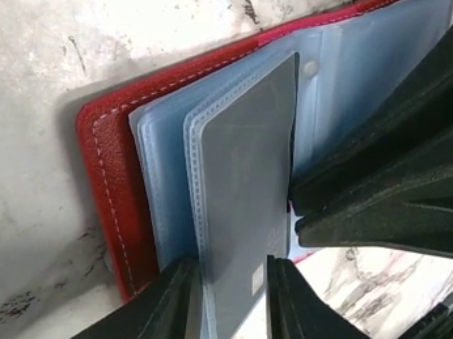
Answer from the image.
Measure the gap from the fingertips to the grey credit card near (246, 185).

About 2.5 cm

